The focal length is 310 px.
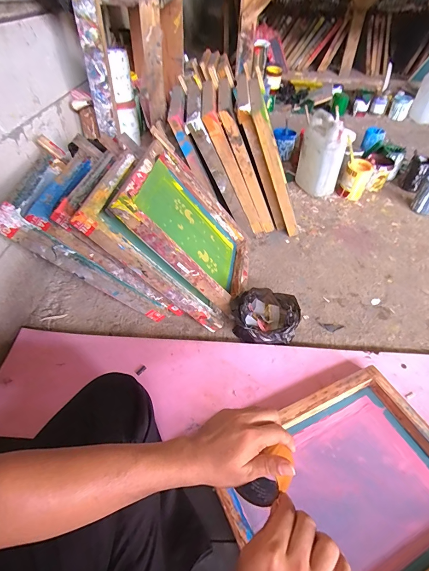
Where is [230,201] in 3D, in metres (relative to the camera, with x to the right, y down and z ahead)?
(0.053, -0.279, 1.043)

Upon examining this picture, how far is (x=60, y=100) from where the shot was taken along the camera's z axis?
0.937 metres

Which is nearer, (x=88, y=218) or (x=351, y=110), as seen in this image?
(x=88, y=218)

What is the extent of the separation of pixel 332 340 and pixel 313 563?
612mm

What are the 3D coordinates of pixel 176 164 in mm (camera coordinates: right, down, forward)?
(-111, -357, 925)

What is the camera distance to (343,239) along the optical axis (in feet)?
3.803

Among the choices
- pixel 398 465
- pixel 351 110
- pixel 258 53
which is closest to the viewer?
pixel 398 465

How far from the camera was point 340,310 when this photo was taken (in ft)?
3.068

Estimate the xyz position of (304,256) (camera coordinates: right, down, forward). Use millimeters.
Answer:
(314, -102, 1097)

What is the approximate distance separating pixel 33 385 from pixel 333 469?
68.3cm

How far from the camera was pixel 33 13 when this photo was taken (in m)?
0.769

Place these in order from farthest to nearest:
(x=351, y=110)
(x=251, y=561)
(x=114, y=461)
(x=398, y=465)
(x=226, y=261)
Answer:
(x=351, y=110), (x=226, y=261), (x=398, y=465), (x=114, y=461), (x=251, y=561)

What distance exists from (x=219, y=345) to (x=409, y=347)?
51.1cm

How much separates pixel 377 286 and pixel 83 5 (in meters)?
1.114

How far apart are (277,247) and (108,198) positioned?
2.082 feet

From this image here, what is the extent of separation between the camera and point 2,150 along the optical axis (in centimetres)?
72.4

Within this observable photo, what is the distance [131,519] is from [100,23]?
3.617 ft

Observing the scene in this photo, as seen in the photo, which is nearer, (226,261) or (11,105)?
(11,105)

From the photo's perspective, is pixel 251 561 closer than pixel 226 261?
Yes

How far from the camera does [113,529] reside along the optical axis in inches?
18.15

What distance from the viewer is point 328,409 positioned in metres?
0.713

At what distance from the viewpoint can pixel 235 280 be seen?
97.5 cm

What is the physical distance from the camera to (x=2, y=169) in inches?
28.26
